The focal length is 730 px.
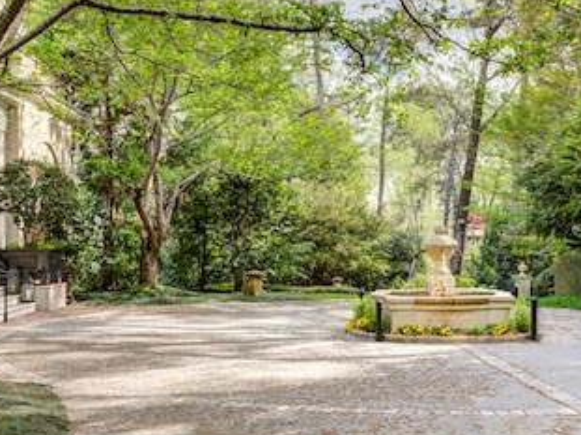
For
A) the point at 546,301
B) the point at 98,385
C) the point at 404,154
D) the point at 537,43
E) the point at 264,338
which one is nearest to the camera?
the point at 537,43

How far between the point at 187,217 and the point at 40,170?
4788 mm

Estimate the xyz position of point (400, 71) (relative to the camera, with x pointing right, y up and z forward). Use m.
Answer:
(1.22, 1.60, 8.00)

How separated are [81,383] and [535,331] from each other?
697cm

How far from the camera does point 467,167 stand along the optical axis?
79.9 ft

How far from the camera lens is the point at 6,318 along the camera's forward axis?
15.2 m

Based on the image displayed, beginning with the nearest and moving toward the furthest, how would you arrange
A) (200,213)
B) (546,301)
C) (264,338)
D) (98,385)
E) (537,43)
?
(537,43)
(98,385)
(264,338)
(546,301)
(200,213)

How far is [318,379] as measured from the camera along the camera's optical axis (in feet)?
27.9

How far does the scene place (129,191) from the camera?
68.2 feet

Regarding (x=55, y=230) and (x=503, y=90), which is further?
(x=503, y=90)

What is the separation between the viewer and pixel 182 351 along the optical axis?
1087cm

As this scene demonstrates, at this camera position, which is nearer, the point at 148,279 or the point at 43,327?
the point at 43,327

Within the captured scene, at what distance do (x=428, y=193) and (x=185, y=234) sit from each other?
87.6 feet

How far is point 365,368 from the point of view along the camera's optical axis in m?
9.24

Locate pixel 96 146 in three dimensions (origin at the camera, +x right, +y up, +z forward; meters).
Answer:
(-5.59, 2.06, 22.04)

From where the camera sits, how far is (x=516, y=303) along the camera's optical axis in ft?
41.8

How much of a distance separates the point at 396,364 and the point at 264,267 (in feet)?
47.2

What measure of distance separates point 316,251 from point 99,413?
1847 cm

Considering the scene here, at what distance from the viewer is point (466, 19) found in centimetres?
695

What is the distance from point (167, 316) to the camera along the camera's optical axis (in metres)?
16.3

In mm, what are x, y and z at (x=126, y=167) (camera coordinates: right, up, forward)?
(-4197, 1298, 19490)

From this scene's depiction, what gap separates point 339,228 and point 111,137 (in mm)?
8213

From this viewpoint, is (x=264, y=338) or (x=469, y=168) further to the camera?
(x=469, y=168)
